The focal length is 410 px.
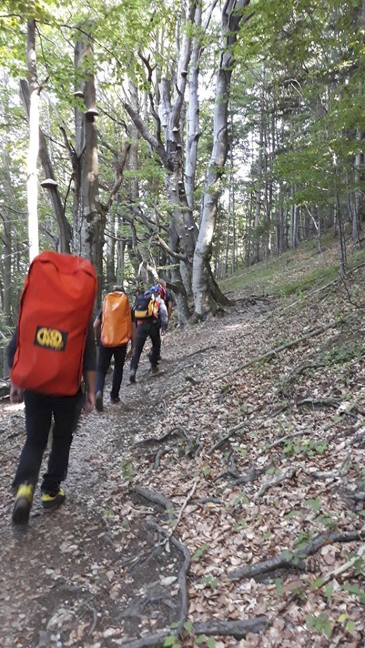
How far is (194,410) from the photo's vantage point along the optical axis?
19.9ft

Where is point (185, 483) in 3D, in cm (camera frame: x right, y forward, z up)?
(3, 415, -162)

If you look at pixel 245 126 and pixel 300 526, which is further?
pixel 245 126

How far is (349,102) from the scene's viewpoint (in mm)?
7613

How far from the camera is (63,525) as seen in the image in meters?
3.55

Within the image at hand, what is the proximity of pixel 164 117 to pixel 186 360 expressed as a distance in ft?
31.6

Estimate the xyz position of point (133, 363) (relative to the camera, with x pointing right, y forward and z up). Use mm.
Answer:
(-1006, 8391, -811)

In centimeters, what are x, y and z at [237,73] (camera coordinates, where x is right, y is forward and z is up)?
(265, 1964, 1206)

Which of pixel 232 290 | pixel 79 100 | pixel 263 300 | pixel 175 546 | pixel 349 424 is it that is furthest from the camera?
pixel 232 290

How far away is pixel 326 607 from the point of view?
2.27 m

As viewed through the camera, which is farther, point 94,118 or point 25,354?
point 94,118

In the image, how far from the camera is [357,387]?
4.82m

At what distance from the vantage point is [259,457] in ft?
13.8

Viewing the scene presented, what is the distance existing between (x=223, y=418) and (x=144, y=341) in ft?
11.4

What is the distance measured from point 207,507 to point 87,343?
1.80 meters

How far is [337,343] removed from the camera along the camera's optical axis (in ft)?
20.5

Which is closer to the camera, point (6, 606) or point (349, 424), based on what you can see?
point (6, 606)

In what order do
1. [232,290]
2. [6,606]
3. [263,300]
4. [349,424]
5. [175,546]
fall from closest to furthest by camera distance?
[6,606]
[175,546]
[349,424]
[263,300]
[232,290]

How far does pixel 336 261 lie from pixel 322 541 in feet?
57.8

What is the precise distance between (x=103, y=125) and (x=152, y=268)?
33.3 feet

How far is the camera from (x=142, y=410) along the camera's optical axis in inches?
267

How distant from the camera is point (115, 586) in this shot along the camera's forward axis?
284 cm

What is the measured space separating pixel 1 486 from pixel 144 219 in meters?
11.7
